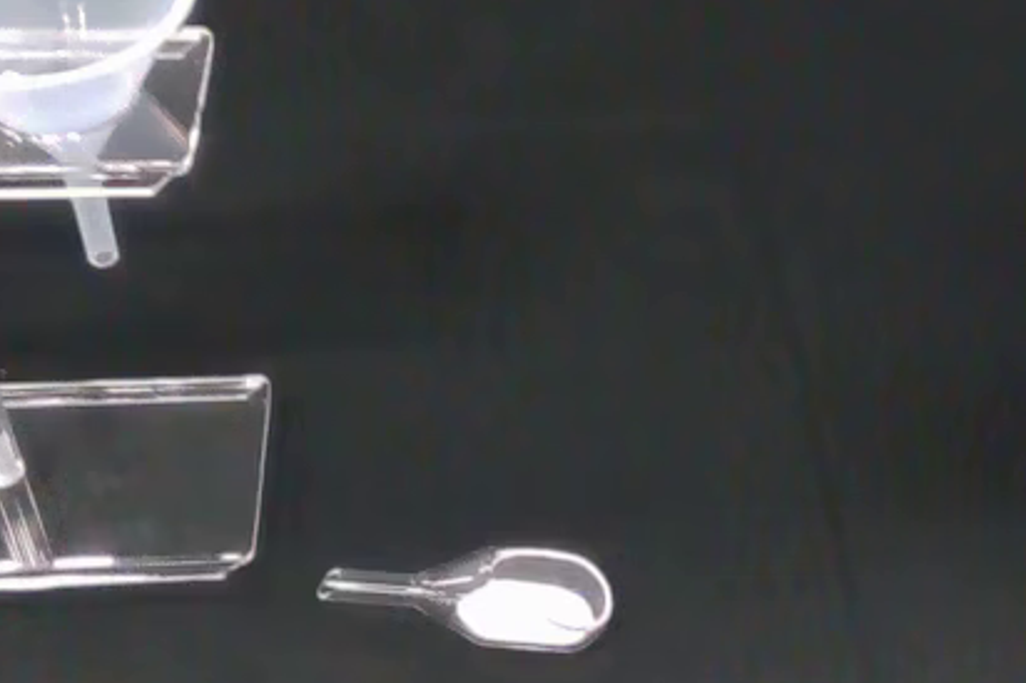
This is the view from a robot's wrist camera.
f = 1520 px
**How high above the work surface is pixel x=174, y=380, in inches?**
0.0

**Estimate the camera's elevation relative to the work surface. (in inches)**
18.4

